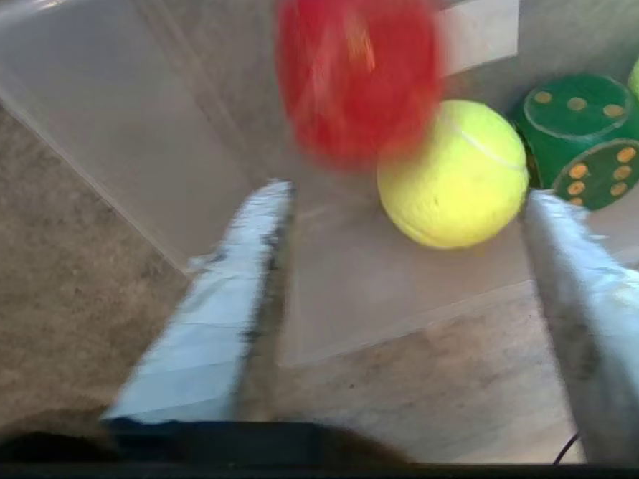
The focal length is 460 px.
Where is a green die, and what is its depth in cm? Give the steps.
Pixel: (579, 118)
Endpoints: (566, 76), (605, 205)
Size in pixels = √((605 − 566)² + (205 − 76)²) = 135 px
Actual size ≈ 6.1 cm
Distance = focal length × actual size / size in pixels = 460 × 6.1 / 135 = 20.8 cm
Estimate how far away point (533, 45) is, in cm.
20.4
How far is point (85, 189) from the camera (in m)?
0.219
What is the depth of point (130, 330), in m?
0.305
